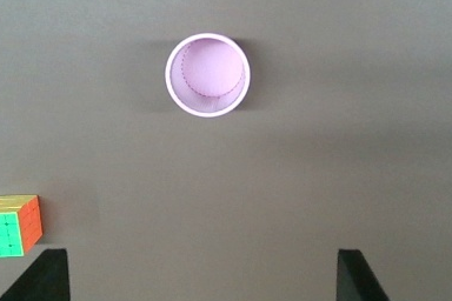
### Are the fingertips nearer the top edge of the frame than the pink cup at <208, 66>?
No.

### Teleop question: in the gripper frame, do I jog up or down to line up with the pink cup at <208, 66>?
Go up.

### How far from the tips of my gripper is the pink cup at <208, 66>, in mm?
That's about 426 millimetres.

